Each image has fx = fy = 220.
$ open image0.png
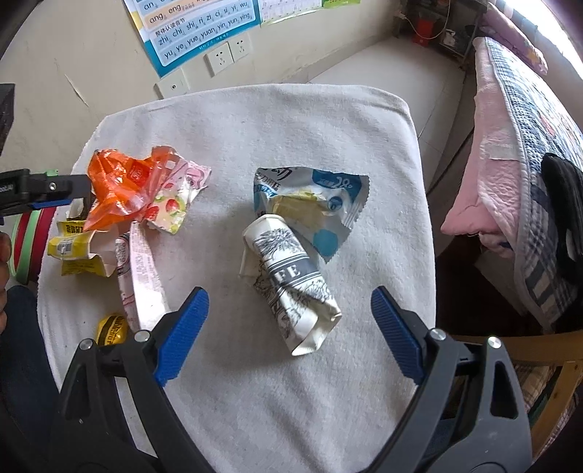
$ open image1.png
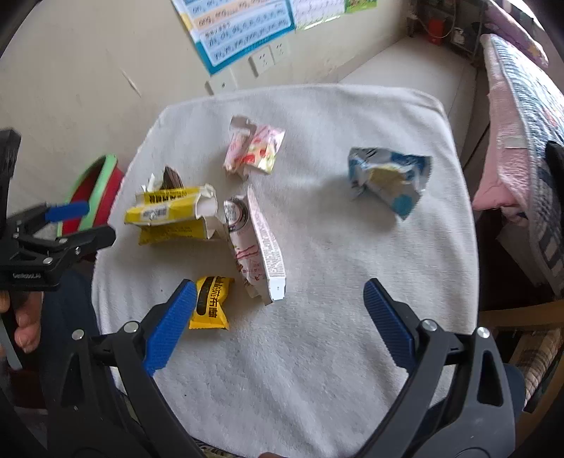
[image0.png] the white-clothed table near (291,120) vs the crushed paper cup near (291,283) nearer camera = the crushed paper cup
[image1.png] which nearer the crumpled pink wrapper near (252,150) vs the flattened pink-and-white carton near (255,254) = the flattened pink-and-white carton
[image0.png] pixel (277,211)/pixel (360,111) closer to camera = pixel (277,211)
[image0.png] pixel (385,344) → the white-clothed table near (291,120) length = 24.4 cm
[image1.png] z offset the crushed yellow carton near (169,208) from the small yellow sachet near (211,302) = 2.7 cm
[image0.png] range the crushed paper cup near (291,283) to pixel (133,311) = 12.7 cm
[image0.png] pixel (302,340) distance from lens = 12.1 cm
